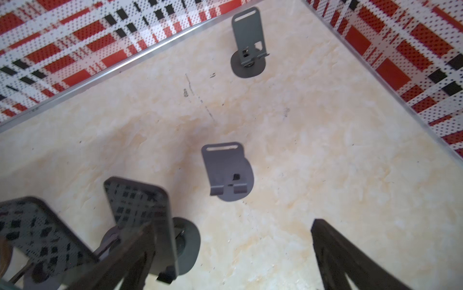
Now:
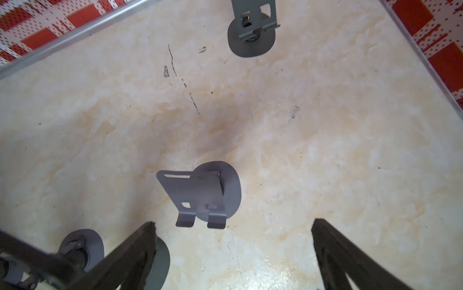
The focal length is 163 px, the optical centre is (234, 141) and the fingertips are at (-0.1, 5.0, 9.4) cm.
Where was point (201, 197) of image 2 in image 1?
[232, 168]
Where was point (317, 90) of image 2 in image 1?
[300, 95]
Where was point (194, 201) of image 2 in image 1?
[224, 174]
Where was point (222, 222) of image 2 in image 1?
[245, 190]
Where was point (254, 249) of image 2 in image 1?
[268, 218]
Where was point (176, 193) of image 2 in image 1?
[213, 165]
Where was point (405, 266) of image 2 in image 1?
[384, 213]
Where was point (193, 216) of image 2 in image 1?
[222, 188]
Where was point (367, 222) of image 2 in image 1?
[351, 184]
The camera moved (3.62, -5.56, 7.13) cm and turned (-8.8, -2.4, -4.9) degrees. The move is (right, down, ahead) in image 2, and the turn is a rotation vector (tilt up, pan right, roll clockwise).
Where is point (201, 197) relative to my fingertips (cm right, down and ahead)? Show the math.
In image 1: (232, 168)
Lens distortion: small
Corrected for the turn = (232, 168) rotated by (8.8, 2.4, 4.9) degrees = (238, 143)
Shift in y = 143 - 197 = -54 px
Pixels from centre = 143 - 141 = 2 px
Depth = (focal length · move down - pixels from centre · move ahead) / shift = (163 · (-5.56) - 2 · 7.13) / (-54) = (-906.28 - 14.26) / (-54) = -920.54 / (-54) = 17.0 cm
Right of the camera ≈ -3.4 cm
Down from the camera ≈ 5.5 cm
Offset = (right, down, depth) - fingertips = (-3.4, 5.5, 17.0) - (-0.1, 5.0, 9.4) = (-3.3, 0.5, 7.6) cm
Would the fingertips close on that exact spot? no
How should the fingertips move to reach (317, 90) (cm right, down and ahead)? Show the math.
In image 1: (300, 95)
Lens distortion: small, but non-square pixels can throw off triangulation
Depth by eye ≈ 25.5 cm
Right of the camera ≈ 13.0 cm
Down from the camera ≈ -7.6 cm
Offset = (right, down, depth) - fingertips = (13.0, -7.6, 25.5) - (-0.1, 5.0, 9.4) = (13.1, -12.6, 16.1) cm
Would the fingertips close on that exact spot? no
